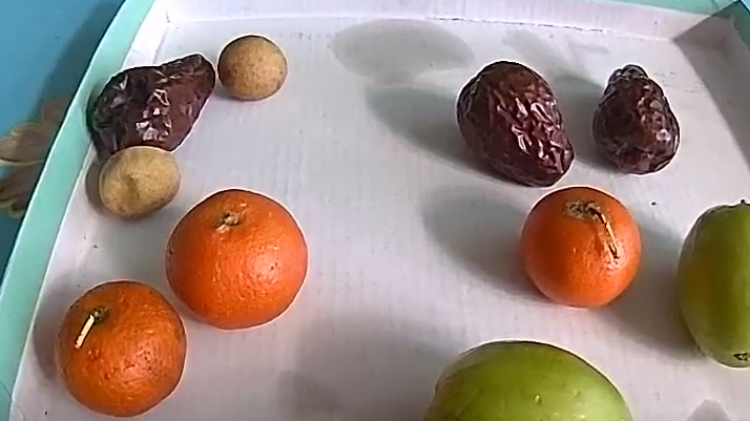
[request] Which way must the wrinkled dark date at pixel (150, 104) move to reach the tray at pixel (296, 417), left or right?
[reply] Right
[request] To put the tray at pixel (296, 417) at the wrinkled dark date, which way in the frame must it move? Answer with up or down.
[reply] Up
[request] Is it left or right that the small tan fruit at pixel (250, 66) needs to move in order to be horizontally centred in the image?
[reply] Right
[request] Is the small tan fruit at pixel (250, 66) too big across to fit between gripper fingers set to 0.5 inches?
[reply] Yes
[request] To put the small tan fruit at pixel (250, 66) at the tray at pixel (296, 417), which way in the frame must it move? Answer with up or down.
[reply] Down
